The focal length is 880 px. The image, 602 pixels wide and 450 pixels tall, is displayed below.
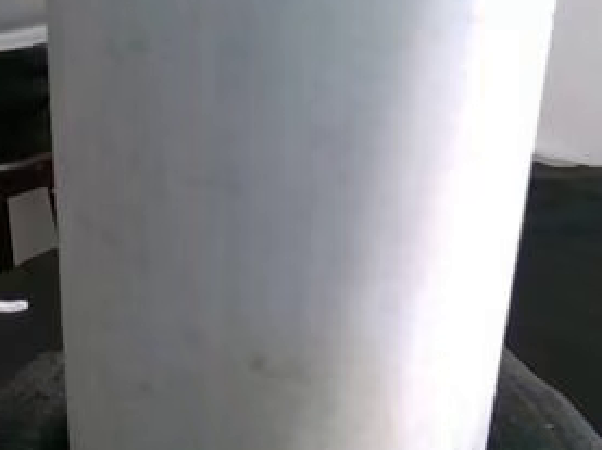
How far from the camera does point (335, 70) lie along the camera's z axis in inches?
2.16

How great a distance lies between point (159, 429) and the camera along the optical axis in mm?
59

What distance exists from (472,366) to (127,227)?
0.085 feet

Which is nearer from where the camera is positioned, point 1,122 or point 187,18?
point 187,18

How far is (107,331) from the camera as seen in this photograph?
6.0cm

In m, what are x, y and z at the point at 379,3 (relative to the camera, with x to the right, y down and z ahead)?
(0.005, -0.013, 0.055)

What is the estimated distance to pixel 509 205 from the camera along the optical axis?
2.49 inches

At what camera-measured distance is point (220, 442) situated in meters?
0.06

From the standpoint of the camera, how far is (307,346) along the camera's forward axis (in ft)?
0.19

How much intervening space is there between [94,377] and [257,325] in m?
0.01

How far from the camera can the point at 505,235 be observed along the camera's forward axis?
0.06m

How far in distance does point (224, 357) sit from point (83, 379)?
0.01 metres

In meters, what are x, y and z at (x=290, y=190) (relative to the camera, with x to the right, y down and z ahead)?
(-0.001, -0.002, 0.055)

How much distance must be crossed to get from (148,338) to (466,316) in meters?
0.02

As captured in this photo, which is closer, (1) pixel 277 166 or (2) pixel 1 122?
(1) pixel 277 166

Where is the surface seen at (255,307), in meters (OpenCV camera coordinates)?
(-0.003, 0.005, 0.056)

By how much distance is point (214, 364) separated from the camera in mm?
57

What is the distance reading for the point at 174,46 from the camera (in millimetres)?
55
